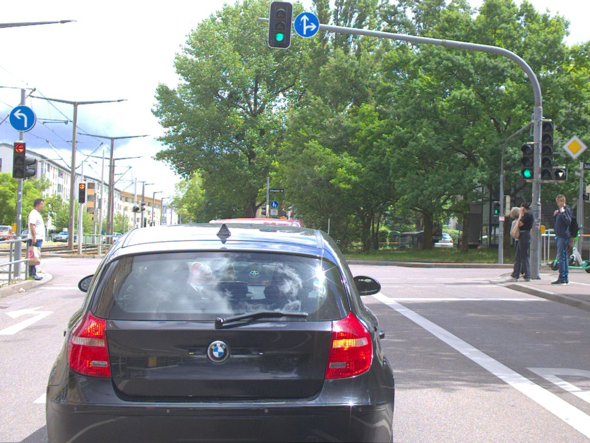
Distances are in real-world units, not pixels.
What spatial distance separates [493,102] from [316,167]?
1429 centimetres

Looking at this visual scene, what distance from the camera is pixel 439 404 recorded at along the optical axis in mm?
10114

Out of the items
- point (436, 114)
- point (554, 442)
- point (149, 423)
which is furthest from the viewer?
point (436, 114)

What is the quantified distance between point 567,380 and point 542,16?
1950 inches

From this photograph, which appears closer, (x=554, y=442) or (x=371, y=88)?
(x=554, y=442)

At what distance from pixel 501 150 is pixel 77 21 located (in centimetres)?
1887

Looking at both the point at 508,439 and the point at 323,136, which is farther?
the point at 323,136

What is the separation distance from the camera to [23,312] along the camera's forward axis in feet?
61.7

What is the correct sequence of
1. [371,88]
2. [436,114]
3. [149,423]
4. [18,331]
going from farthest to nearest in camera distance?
1. [371,88]
2. [436,114]
3. [18,331]
4. [149,423]

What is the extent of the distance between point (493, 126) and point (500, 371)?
44.6 metres

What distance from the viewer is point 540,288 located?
81.3 feet

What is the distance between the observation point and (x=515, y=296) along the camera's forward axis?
78.4ft

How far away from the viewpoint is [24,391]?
10.5 metres

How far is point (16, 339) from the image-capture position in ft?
48.5

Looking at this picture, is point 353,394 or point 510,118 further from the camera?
point 510,118

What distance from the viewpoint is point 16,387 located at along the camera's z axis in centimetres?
1077

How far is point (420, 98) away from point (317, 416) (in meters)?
54.6

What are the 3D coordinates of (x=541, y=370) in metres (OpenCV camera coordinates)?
(2.47, 1.48, 12.70)

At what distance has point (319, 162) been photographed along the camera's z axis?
2958 inches

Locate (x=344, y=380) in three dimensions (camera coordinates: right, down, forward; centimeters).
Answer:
(22, 71, 569)

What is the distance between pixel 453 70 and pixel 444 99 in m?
5.45

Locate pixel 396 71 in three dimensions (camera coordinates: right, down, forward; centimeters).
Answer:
(484, -709, 6030)

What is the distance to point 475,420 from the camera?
9322 mm
